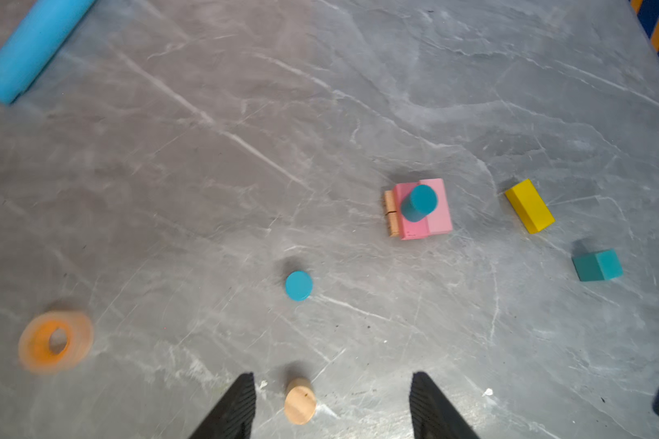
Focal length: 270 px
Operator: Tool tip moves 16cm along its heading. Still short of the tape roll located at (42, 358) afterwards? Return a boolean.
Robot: false
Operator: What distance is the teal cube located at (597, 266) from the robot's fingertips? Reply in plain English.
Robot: The Euclidean distance from the gripper fingertips to the teal cube located at (597, 266) is 39.4cm.
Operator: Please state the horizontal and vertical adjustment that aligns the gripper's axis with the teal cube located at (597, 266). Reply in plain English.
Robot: To line the gripper up with the teal cube located at (597, 266) in its own frame, it should move 32.0cm right and 9.4cm down.
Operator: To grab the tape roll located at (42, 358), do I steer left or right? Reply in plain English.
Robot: The lateral correction needed for the tape roll located at (42, 358) is to the left.
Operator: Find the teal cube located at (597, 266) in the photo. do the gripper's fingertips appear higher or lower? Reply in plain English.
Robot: The gripper's fingertips are lower in the photo.
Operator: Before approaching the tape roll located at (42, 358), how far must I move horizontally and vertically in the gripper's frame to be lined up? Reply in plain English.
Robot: The sideways and vertical offset from the gripper's axis to the tape roll located at (42, 358) is 26.7cm left and 12.4cm down.
